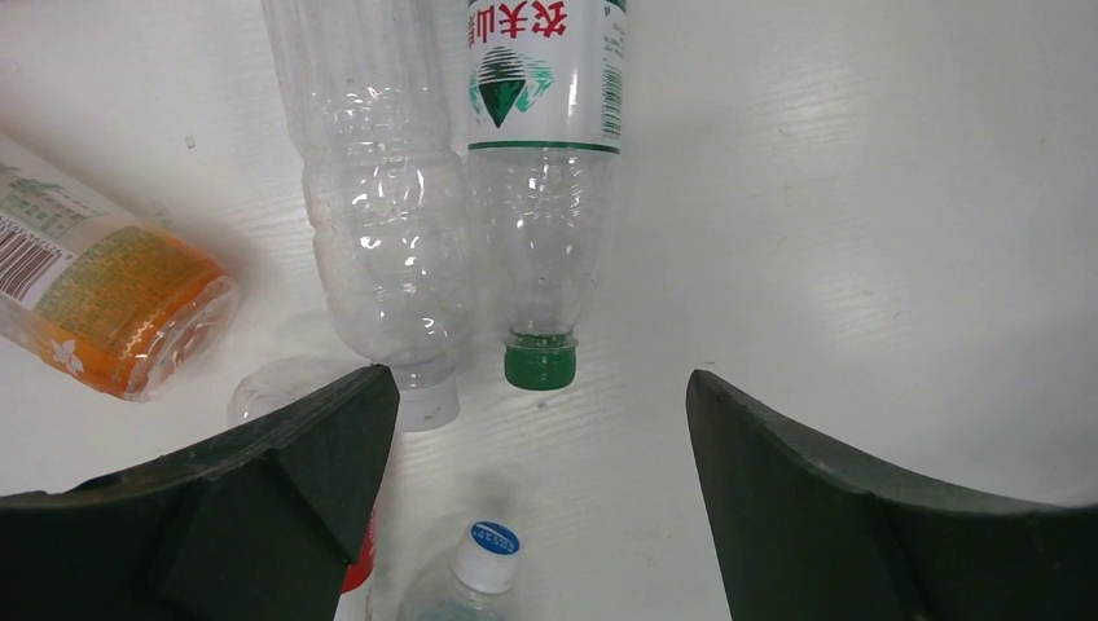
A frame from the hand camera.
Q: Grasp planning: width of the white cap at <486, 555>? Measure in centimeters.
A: 2.9 cm.
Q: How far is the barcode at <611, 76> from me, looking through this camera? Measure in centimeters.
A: 21.2 cm.
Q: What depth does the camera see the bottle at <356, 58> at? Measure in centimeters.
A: 19.7 cm.
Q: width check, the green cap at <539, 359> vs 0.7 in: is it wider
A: Yes.
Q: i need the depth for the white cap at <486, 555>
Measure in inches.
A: 10.0 in.
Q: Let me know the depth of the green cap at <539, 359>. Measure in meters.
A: 0.239 m.
